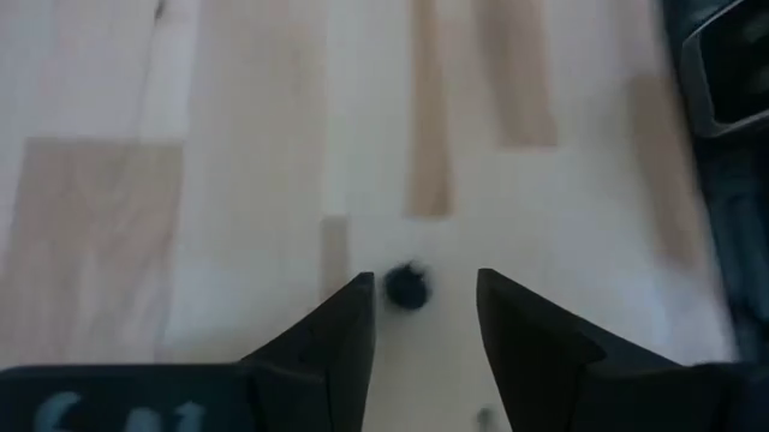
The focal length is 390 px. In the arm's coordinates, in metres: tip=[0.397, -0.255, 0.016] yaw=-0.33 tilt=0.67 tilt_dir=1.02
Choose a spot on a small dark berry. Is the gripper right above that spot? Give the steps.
Small dark berry: pixel (407, 288)
Where the gripper would land: (412, 293)
Error right in the image ≈ -0.002 m
Error up in the image ≈ 0.002 m
Image right, in the arm's axes = (cos(yaw), sin(yaw)) = (cos(-0.33), sin(-0.33)) = (0.946, -0.324)
Image up, in the arm's axes = (-sin(yaw), cos(yaw)) = (0.324, 0.946)
Move = error right × image right + error up × image up = -0.002 × (0.946, -0.324) + 0.002 × (0.324, 0.946) = (-0.001, 0.003) m
Target = tip + move = (0.397, -0.255) + (-0.001, 0.003) = (0.396, -0.252) m
Distance to move = √((-0.001)² + 0.003²) = 0.003 m
Lined up (within 0.02 m)? 0.003 < 0.02, so yes
